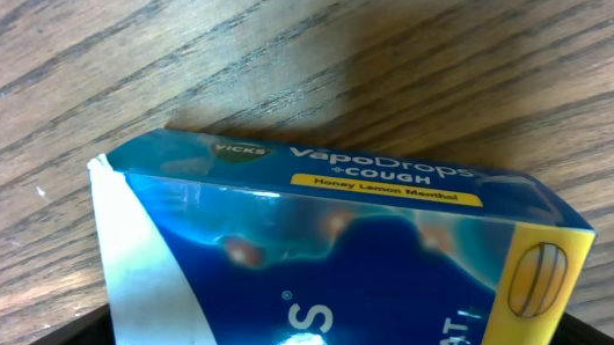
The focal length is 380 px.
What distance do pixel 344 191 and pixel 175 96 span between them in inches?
1.84

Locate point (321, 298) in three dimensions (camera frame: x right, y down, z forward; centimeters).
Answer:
(0.2, 2.1, 6.1)

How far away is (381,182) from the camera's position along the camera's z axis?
6.5 cm

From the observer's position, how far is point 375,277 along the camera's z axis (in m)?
0.060

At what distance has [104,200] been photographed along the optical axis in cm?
6.2

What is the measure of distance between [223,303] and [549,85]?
3.02 inches

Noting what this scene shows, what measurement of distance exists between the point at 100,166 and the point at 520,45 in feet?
0.264

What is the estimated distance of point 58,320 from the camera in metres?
0.111

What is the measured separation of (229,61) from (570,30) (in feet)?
0.225

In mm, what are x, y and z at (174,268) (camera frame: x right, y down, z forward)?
(-22, 16, 64)

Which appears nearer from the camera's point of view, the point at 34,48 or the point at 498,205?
the point at 498,205

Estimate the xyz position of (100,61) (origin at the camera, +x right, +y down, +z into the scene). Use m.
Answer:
(-0.045, -0.024, 0.083)

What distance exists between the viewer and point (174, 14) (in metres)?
0.078

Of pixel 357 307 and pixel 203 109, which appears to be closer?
pixel 357 307

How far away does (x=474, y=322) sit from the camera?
0.060 meters

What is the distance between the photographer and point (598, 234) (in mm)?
85

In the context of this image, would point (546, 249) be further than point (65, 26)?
No

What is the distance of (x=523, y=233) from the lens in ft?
0.182

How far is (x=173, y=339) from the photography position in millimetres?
68

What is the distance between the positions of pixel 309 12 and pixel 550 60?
49mm
